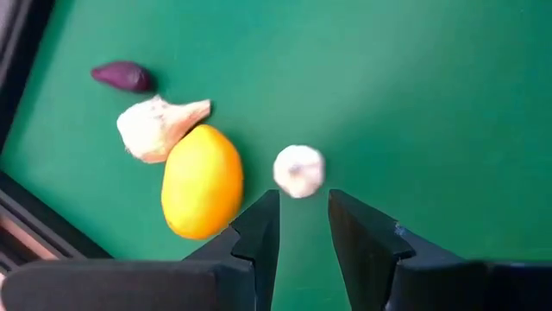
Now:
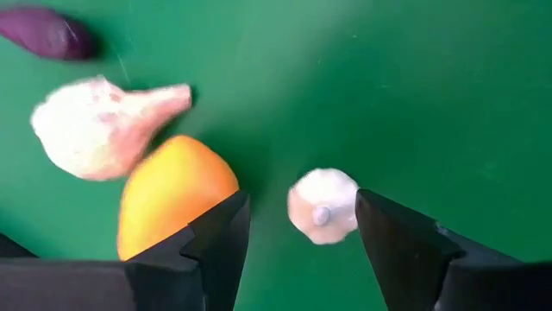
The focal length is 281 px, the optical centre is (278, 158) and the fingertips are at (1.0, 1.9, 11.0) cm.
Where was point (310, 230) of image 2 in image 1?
[288, 182]
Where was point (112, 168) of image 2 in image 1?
[160, 149]
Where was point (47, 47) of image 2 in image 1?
[127, 83]
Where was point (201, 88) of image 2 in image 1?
[217, 104]
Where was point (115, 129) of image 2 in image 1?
[163, 125]
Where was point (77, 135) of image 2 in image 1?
[141, 128]
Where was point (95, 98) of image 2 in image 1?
[153, 107]
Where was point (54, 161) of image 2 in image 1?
[126, 145]
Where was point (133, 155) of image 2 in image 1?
[172, 143]
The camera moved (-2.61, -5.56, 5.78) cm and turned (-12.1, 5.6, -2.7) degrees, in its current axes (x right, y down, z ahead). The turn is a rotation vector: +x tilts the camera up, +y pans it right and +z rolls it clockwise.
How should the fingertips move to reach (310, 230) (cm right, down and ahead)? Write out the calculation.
In image 1: (288, 182)
Lens distortion: small
Without the rotation = (288, 182) rotated by (12.1, -5.6, 2.7) degrees = (261, 122)
Parallax in y = 122 - 230 = -108 px
Pixels from centre = 122 - 158 = -36 px
Depth = (focal length * move down - pixels from centre * move ahead) / parallax = (281 * (-5.56) - (-36) * 5.78) / (-108) = (-1562.36 - (-208.08)) / (-108) = -1354.28 / (-108) = 12.5 cm
Right of the camera = (x - centre x) * depth / focal length = (310 - 278) * 12.5 / 281 = 1.4 cm
Down from the camera = (y - centre y) * depth / focal length = (230 - 158) * 12.5 / 281 = 3.2 cm
From the fingertips = (right, down, depth) - fingertips = (1.4, 3.2, 12.5) - (1.0, 1.9, 11.0) = (0.4, 1.3, 1.5) cm
Between the fingers? maybe
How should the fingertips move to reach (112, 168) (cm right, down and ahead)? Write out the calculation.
In image 1: (160, 149)
Lens distortion: small
Without the rotation = (160, 149) rotated by (12.1, -5.6, 2.7) degrees = (124, 79)
Parallax in y = 79 - 168 = -89 px
Pixels from centre = 79 - 158 = -79 px
Depth = (focal length * move down - pixels from centre * move ahead) / parallax = (281 * (-5.56) - (-79) * 5.78) / (-89) = (-1562.36 - (-456.62)) / (-89) = -1105.74 / (-89) = 12.4 cm
Right of the camera = (x - centre x) * depth / focal length = (112 - 278) * 12.4 / 281 = -7.3 cm
Down from the camera = (y - centre y) * depth / focal length = (168 - 158) * 12.4 / 281 = 0.4 cm
From the fingertips = (right, down, depth) - fingertips = (-7.3, 0.4, 12.4) - (1.0, 1.9, 11.0) = (-8.3, -1.5, 1.4) cm
Between the fingers? no
